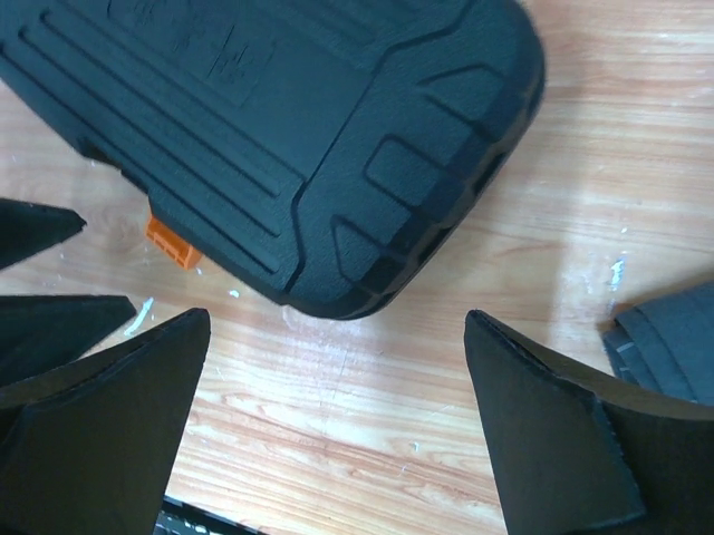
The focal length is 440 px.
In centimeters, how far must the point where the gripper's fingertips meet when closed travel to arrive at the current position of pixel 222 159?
7.6

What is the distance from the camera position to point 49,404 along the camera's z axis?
0.073 m

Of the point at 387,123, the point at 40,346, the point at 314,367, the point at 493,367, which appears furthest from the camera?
the point at 314,367

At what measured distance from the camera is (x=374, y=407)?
224 millimetres

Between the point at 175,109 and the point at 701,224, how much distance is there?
8.57 inches

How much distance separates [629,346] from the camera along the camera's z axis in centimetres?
16.7

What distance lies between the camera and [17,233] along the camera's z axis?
227 millimetres

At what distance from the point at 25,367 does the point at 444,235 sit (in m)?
0.176

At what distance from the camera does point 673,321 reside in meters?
0.162

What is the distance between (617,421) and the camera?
2.58 inches

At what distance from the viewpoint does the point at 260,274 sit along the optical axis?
163 millimetres

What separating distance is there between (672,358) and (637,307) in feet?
0.077

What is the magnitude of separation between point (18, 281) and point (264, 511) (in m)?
0.229

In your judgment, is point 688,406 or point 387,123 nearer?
point 688,406

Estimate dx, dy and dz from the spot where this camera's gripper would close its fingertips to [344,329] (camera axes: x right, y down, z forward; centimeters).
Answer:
(0.1, 1.4, 7.7)

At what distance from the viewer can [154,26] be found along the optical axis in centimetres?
17.2

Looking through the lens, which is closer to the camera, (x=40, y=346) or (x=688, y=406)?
(x=688, y=406)

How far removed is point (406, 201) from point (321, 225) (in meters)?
0.031

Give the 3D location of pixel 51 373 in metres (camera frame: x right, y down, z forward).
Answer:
(-0.063, 0.023, 0.090)

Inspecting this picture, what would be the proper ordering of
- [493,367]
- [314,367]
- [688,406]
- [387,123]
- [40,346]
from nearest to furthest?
[688,406], [493,367], [387,123], [40,346], [314,367]

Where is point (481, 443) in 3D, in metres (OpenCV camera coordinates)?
(0.061, 0.086, 0.208)

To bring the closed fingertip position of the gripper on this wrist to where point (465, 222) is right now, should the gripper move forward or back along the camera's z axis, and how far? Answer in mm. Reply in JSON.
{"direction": "forward", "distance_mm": 55}

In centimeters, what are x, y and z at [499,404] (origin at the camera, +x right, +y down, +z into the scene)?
(3.9, 3.8, 11.7)

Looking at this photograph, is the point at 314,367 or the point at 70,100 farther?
the point at 314,367

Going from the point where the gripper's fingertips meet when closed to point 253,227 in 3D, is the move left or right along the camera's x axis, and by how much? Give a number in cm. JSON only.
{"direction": "left", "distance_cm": 3.1}

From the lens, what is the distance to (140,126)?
0.178 meters

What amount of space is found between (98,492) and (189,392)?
4.7 centimetres
